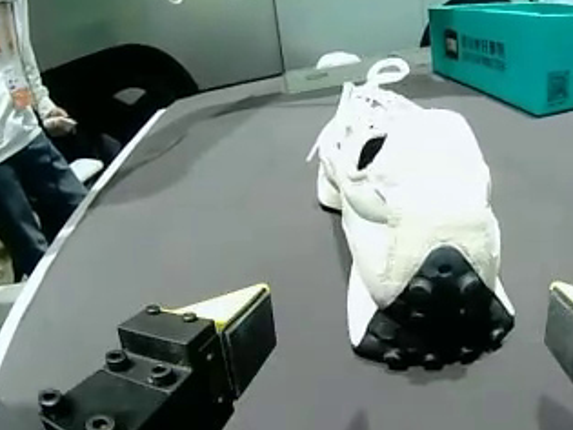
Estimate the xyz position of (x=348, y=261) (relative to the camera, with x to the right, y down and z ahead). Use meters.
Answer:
(0.044, 0.034, 0.276)

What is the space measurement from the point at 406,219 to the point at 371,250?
0.025 metres

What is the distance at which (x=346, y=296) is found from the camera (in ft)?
0.811

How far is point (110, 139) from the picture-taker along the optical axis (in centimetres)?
238.2

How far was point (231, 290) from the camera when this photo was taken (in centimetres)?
28.1

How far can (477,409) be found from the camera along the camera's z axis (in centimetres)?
15.1

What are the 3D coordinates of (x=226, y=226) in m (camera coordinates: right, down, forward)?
(-0.057, 0.012, 0.362)

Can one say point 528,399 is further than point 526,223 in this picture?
No

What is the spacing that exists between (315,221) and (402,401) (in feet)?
0.620

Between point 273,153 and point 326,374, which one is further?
point 273,153

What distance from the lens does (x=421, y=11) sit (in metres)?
2.354

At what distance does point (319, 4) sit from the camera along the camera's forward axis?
2.316m

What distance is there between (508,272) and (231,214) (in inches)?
10.09

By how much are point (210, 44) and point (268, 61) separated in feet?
1.406

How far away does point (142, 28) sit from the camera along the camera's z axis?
233.0 cm

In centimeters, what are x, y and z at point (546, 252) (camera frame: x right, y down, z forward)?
(17.3, 3.2, 21.9)

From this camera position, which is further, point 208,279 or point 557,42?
point 557,42

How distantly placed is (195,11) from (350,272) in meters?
2.538

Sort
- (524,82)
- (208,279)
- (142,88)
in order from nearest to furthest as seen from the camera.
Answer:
(208,279), (524,82), (142,88)

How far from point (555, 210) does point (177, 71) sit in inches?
103.97

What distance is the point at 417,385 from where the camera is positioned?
0.175m

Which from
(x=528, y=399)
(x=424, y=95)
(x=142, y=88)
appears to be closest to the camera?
(x=528, y=399)

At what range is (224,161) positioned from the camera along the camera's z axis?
1.682 feet
